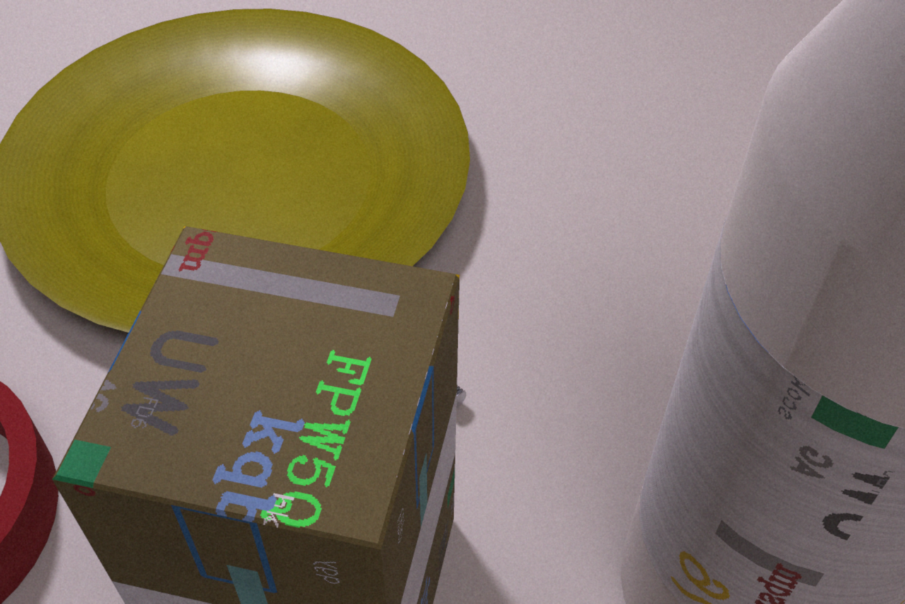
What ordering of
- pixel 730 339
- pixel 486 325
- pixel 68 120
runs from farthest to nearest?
1. pixel 68 120
2. pixel 486 325
3. pixel 730 339

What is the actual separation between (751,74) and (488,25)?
12.6cm

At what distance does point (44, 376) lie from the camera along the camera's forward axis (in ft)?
1.227

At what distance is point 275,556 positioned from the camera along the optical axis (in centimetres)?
21.4

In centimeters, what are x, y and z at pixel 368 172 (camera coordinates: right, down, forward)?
(-3.5, -5.4, 43.5)

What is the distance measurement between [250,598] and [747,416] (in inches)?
4.59

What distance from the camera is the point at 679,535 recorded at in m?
0.264

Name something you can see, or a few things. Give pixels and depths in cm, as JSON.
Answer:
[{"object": "box", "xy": [274, 431], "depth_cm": 21.6}]

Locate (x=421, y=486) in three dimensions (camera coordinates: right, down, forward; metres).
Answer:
(-0.007, 0.043, 0.243)

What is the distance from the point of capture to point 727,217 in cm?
21.2

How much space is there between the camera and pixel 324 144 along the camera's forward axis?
1.460 ft

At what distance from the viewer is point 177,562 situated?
0.229 m

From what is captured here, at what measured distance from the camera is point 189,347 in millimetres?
229

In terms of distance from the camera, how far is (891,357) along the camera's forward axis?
176mm

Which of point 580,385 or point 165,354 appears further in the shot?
point 580,385

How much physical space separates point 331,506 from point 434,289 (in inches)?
2.30

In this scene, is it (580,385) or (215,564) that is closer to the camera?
(215,564)

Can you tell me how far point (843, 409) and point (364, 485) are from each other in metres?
0.092
